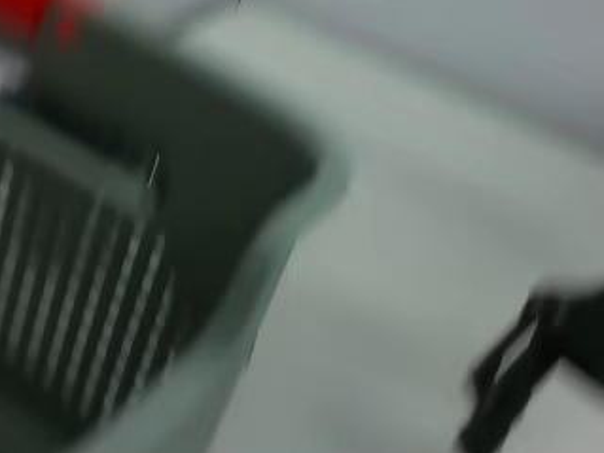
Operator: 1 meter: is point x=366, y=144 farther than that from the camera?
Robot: No.
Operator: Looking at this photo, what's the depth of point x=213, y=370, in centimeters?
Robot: 30.1 centimeters.
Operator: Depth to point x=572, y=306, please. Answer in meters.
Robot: 0.427 meters.
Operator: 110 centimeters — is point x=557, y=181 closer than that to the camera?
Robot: Yes.
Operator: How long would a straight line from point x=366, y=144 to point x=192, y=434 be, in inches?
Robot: 19.2 inches.
